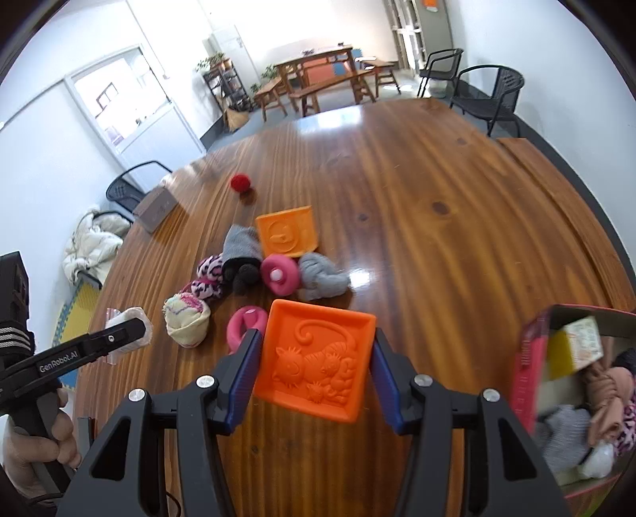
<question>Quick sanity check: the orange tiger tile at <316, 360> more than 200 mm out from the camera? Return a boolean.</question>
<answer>false</answer>
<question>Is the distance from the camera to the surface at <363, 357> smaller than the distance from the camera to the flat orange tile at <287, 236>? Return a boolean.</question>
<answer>true</answer>
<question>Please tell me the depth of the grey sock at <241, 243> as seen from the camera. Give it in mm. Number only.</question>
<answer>298</answer>
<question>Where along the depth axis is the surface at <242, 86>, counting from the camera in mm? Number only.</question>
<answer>3012</answer>
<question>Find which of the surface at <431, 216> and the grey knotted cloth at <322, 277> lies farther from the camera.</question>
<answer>surface at <431, 216></answer>
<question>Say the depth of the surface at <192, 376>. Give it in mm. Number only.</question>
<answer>265</answer>
